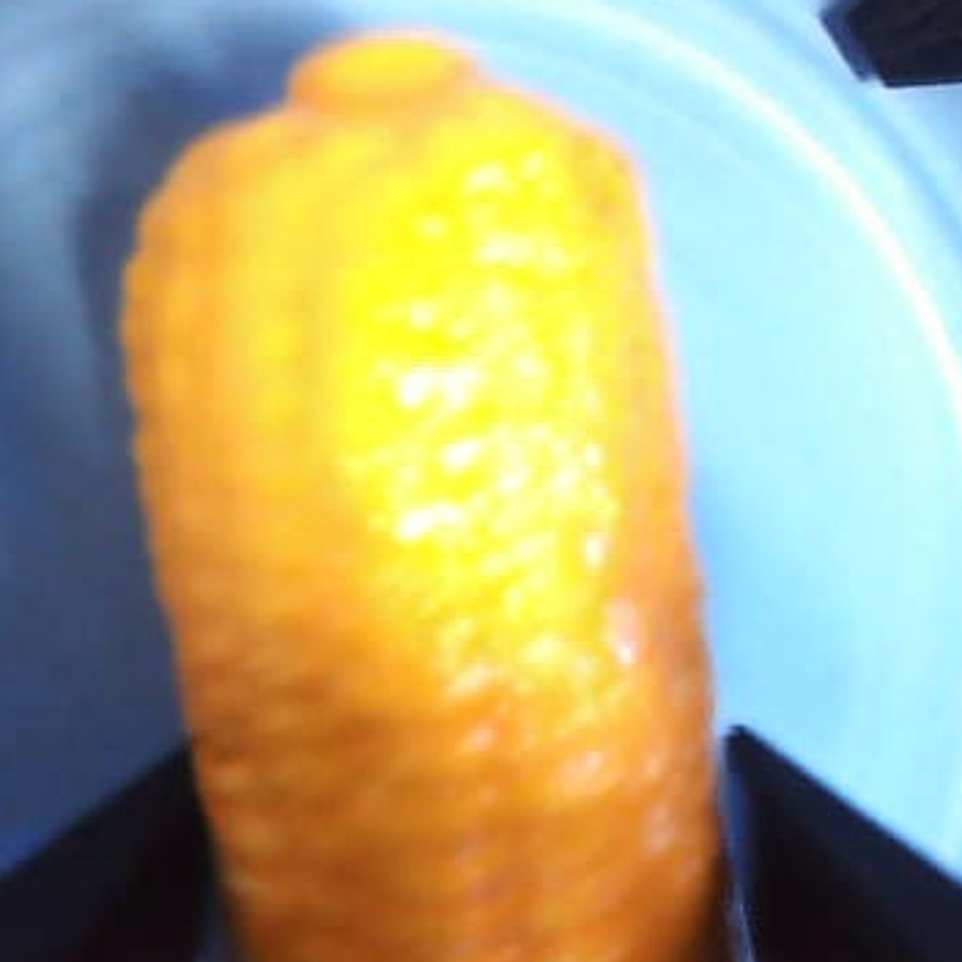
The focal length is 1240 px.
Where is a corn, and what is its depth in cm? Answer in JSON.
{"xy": [404, 382], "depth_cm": 8.3}
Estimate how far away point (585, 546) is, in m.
0.088
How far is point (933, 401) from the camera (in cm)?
17.5
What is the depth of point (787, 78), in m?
0.163
